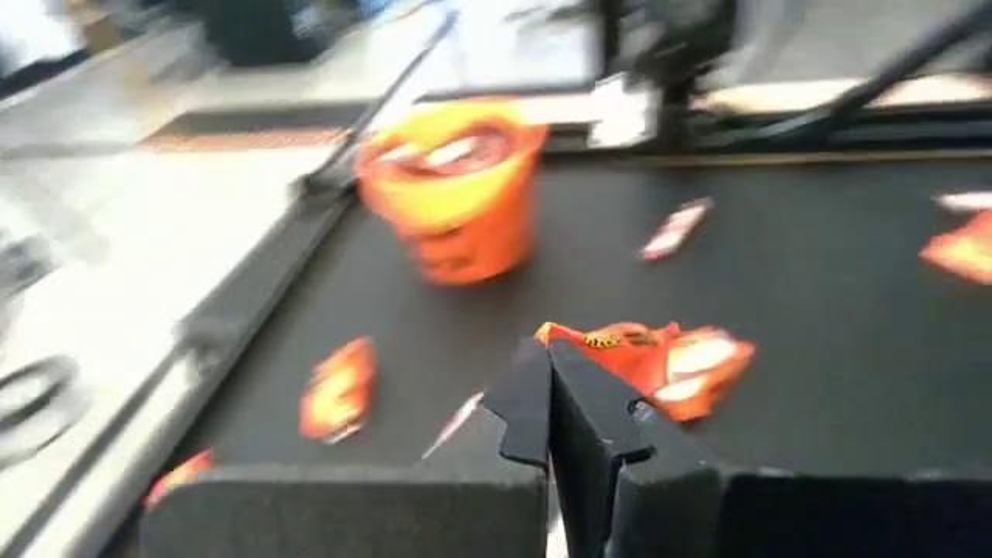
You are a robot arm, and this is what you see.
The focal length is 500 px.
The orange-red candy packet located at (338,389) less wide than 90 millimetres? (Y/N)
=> Y
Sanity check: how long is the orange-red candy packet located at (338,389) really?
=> roughly 72 millimetres
